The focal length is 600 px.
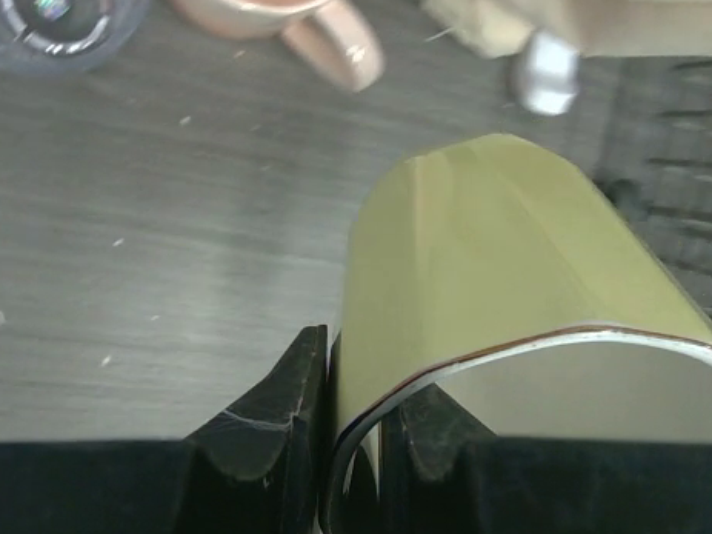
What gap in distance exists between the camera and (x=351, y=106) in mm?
343

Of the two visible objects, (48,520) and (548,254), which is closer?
(48,520)

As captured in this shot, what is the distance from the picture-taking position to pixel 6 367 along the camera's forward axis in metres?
0.310

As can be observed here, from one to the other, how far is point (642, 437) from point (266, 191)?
9.70 inches

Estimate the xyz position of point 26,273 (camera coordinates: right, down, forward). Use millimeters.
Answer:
(-168, 3, 305)

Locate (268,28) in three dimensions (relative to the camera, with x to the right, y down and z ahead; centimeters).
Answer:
(-4.0, -11.0, 27.7)

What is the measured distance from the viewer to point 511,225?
0.386 feet

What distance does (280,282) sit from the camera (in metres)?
0.350

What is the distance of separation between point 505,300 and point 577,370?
67mm

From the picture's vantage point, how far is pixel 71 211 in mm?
306

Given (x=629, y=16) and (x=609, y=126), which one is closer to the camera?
(x=629, y=16)

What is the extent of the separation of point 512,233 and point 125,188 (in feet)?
0.821

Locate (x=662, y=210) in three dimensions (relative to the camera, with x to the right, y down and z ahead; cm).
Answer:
(22.2, -4.1, 43.3)

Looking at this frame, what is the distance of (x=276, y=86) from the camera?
0.328m

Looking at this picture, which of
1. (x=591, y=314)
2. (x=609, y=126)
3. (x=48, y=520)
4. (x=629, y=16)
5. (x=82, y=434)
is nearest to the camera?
(x=48, y=520)

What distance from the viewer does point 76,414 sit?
32.6 cm

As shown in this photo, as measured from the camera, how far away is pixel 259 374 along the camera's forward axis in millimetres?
356

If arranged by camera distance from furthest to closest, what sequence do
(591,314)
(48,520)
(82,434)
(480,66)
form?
(480,66) > (82,434) > (591,314) > (48,520)

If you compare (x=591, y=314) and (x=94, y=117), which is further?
(x=94, y=117)

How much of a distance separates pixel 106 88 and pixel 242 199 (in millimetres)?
87

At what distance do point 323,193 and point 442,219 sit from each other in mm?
226

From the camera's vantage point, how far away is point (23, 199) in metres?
0.298
